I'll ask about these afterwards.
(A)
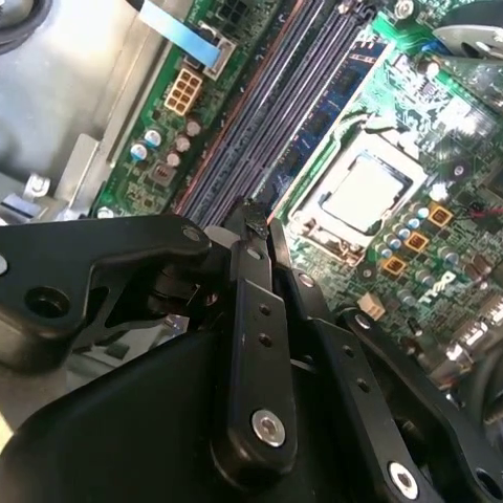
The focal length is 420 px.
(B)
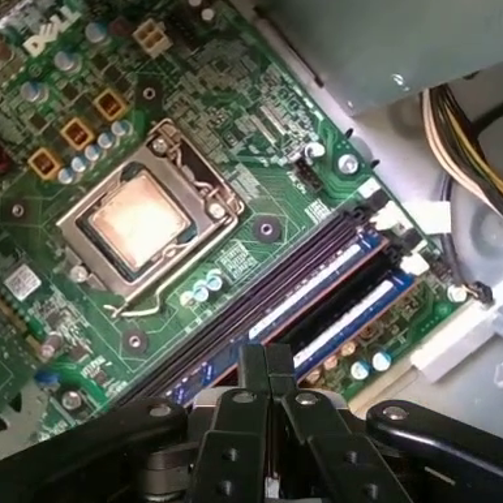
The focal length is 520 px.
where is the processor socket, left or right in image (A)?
Right.
